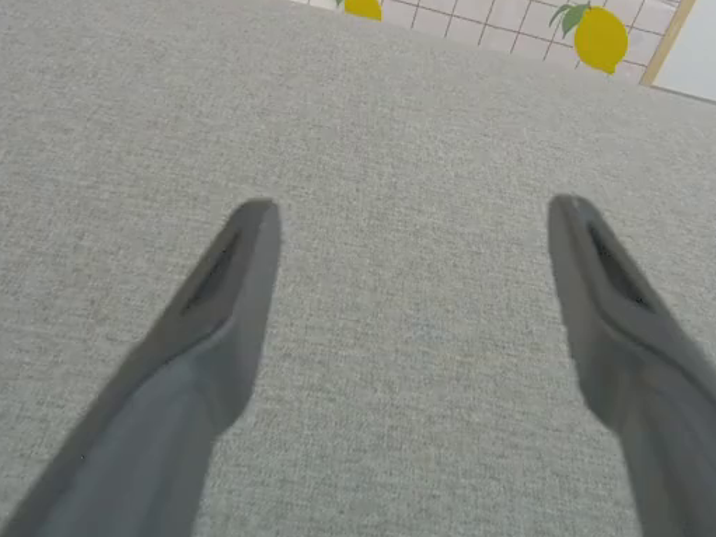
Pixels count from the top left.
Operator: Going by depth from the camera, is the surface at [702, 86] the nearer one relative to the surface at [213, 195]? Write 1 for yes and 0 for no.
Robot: 0
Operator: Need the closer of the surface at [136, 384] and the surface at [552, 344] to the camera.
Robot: The surface at [136, 384].
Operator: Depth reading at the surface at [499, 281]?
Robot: 0.25 m.
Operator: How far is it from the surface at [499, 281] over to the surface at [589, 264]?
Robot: Looks like 0.17 m.
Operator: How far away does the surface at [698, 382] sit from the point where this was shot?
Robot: Close to 0.07 m.
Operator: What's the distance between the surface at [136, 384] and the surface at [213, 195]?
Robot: approx 0.18 m
